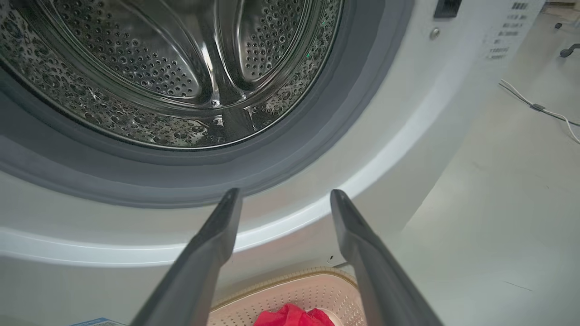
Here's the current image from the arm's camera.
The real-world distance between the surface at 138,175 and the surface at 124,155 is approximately 3 cm.
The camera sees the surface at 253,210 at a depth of 26 cm.
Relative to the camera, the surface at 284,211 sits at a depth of 27 cm.
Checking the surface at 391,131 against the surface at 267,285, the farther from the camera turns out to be the surface at 267,285.
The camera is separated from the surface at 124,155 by 20 cm.
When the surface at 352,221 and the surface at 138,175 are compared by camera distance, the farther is the surface at 138,175.
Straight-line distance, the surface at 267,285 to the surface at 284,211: 12 cm.
